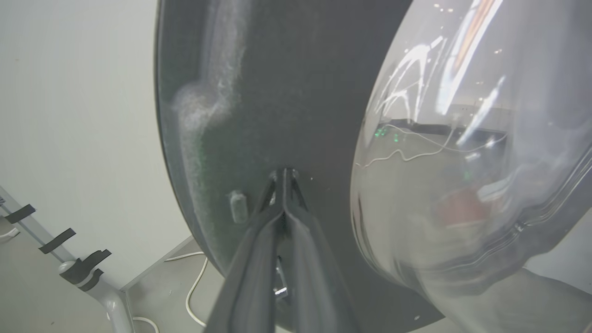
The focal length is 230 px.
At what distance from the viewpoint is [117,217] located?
682 mm

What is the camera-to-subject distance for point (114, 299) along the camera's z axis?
732 mm

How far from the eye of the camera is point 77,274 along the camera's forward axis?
2.168 feet

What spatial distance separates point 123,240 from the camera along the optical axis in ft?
2.40

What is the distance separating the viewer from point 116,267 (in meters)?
0.77

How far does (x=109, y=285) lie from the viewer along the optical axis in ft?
2.46

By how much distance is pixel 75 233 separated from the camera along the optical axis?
64.7 cm

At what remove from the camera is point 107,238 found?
0.70 m

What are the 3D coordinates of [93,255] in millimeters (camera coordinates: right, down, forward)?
(-643, 304, 694)

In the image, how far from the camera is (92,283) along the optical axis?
0.69 metres
